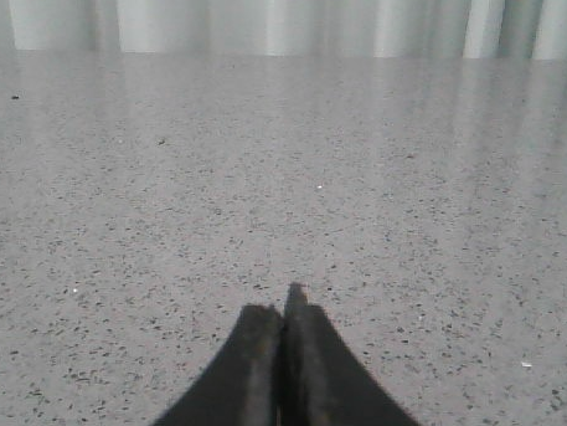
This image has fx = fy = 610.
I'd like to know which is nearer the camera: the surface at column 514, row 419 or the surface at column 236, row 34.
[A] the surface at column 236, row 34
[B] the surface at column 514, row 419

B

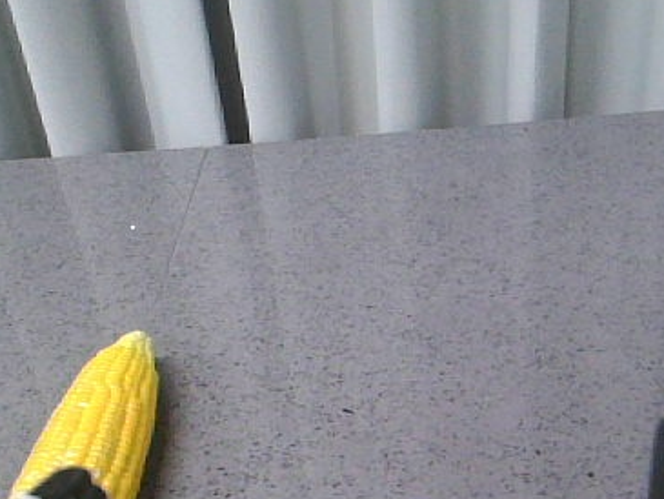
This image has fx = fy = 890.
I'd like to know which is nearer the camera: the surface at column 239, row 417 or the surface at column 253, row 121.
[A] the surface at column 239, row 417
[B] the surface at column 253, row 121

A

